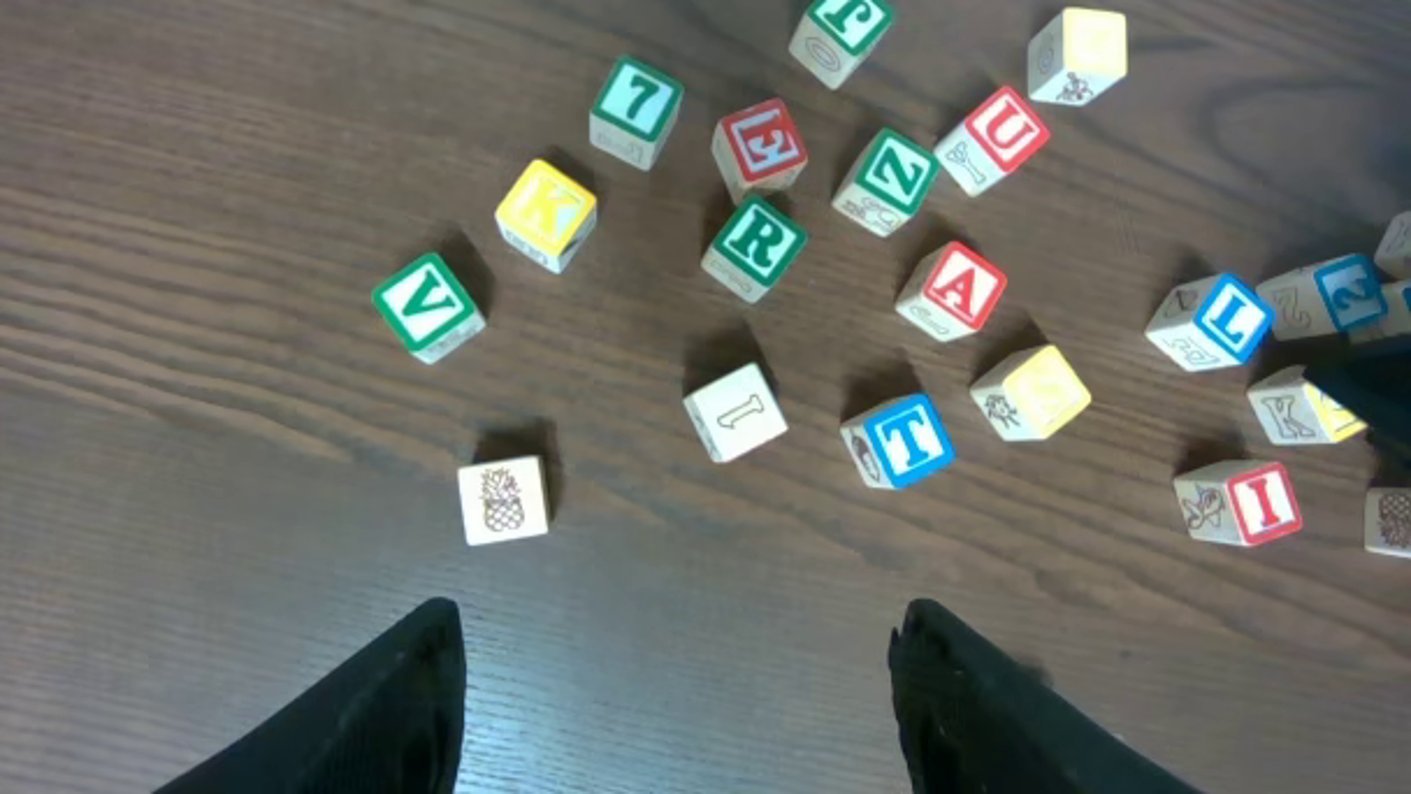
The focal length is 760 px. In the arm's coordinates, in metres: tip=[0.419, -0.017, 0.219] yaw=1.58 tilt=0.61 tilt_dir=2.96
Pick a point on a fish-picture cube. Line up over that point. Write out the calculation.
Fish-picture cube: pixel (1212, 319)
Spot straight below the gripper: (599, 531)
Offset right in the picture ≈ 0.262 m
Offset up in the picture ≈ 0.094 m
Picture right, in the arm's axes = (cos(yaw), sin(yaw)) = (cos(1.58), sin(1.58)) = (-0.009, 1.000)
Picture up, in the arm's axes = (-sin(yaw), cos(yaw)) = (-1.000, -0.009)
Move = offset right × picture right + offset up × picture up = 0.262 × (-0.009, 1.000) + 0.094 × (-1.000, -0.009) = (-0.096, 0.261) m
Goal = tip + move = (0.419, -0.017) + (-0.096, 0.261) = (0.323, 0.244) m
Length of the move = √((-0.096)² + 0.261²) = 0.278 m
Lined up before the move (within 0.02 m)? 0.278 ≥ 0.02, so no
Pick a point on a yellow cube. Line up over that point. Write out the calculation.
Yellow cube: pixel (546, 212)
Spot straight below the gripper: (599, 531)
Offset right in the picture ≈ -0.026 m
Offset up in the picture ≈ 0.126 m
Picture right, in the arm's axes = (cos(yaw), sin(yaw)) = (cos(1.58), sin(1.58)) = (-0.009, 1.000)
Picture up, in the arm's axes = (-sin(yaw), cos(yaw)) = (-1.000, -0.009)
Move = offset right × picture right + offset up × picture up = -0.026 × (-0.009, 1.000) + 0.126 × (-1.000, -0.009) = (-0.126, -0.027) m
Goal = tip + move = (0.419, -0.017) + (-0.126, -0.027) = (0.293, -0.044) m
Length of the move = √((-0.126)² + (-0.027)²) = 0.129 m
Lined up before the move (within 0.02 m)? 0.129 ≥ 0.02, so no
